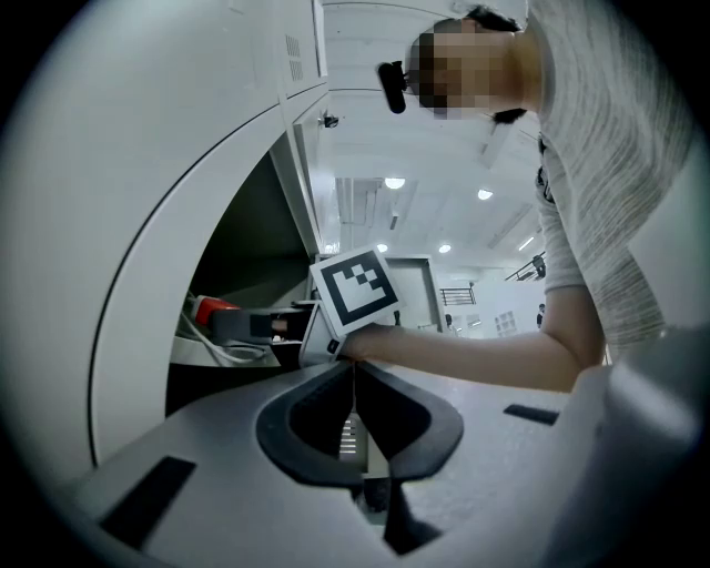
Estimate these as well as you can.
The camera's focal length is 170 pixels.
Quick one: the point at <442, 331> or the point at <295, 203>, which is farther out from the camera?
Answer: point at <442, 331>
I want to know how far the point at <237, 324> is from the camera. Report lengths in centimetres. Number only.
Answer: 13
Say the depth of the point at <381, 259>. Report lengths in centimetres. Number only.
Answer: 14
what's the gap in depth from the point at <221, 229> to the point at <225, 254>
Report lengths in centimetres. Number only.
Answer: 9
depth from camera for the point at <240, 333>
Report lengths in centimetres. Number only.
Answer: 13
